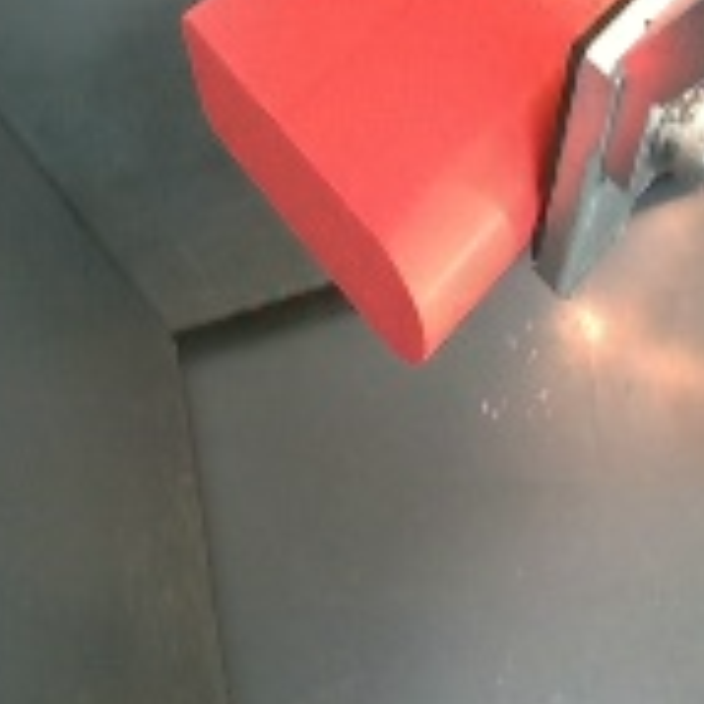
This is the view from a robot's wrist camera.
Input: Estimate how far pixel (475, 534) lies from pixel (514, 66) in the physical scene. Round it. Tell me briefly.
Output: Roughly 16 cm.
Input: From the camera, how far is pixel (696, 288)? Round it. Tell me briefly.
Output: 31 cm from the camera.
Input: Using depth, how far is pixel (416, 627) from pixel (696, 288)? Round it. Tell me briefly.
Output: ~16 cm
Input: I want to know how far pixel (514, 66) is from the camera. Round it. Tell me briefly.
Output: Looks like 14 cm.
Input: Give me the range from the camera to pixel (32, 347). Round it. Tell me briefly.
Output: Maybe 24 cm.
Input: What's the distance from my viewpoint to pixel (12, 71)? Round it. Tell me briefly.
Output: About 26 cm.
